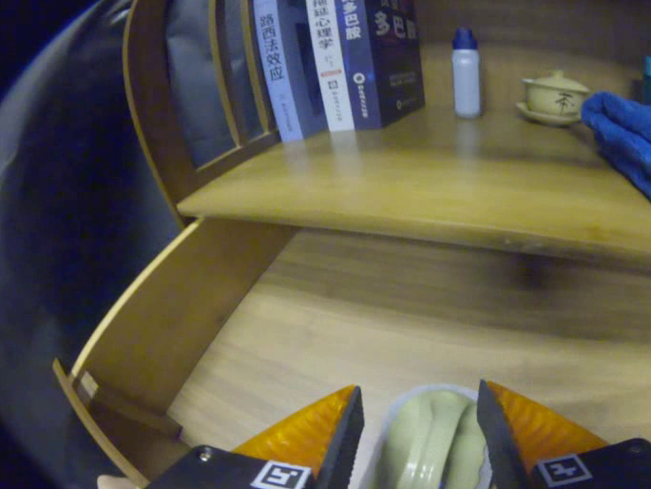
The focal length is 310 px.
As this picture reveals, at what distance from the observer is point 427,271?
27.2 cm

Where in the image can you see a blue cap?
(464, 40)

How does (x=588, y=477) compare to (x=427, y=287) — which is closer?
(x=588, y=477)

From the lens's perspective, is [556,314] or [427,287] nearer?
[556,314]

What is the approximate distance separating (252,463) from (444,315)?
0.653 feet

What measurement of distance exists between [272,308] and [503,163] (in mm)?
242

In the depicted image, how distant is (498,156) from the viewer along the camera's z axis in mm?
196

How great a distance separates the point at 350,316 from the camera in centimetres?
25.4

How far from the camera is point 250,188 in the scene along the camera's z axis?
23.9 cm

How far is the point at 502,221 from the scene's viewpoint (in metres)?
0.13

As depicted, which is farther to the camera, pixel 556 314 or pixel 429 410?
pixel 556 314

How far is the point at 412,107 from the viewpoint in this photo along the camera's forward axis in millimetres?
360

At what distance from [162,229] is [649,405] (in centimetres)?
70.8

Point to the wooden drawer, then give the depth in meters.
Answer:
(182, 318), 0.247 meters

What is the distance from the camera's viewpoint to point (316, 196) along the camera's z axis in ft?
0.64

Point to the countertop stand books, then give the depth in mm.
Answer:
[332, 51], 272 mm

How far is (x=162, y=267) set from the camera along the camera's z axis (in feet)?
0.75

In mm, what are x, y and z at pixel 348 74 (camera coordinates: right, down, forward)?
(8, -204, 283)

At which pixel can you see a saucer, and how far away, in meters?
[548,118], 0.242 meters

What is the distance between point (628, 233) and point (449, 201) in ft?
0.32

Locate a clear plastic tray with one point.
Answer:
[426,465]

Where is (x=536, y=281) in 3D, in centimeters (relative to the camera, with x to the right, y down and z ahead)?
(17.9, 3.4, 22.1)
